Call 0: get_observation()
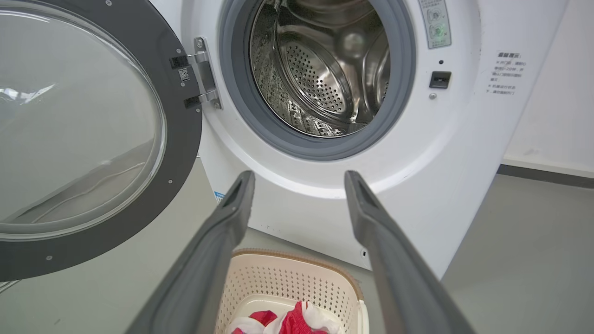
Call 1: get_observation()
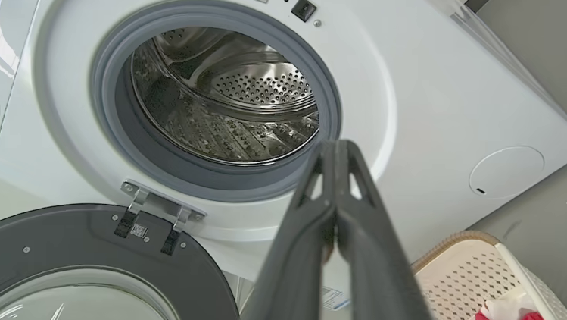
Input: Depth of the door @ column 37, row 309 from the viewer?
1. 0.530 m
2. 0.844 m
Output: 1. 0.530 m
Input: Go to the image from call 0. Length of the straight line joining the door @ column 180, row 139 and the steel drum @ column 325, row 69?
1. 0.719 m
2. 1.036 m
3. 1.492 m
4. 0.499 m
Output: 4. 0.499 m
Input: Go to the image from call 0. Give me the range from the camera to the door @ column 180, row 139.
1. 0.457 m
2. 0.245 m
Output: 1. 0.457 m
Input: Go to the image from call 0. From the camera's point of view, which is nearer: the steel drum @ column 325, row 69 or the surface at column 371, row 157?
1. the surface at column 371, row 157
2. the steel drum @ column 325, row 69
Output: 1. the surface at column 371, row 157
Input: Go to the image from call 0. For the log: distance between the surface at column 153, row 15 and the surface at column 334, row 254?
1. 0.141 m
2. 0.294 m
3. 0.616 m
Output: 3. 0.616 m
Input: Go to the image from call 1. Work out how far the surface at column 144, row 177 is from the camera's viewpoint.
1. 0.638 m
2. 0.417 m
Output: 1. 0.638 m
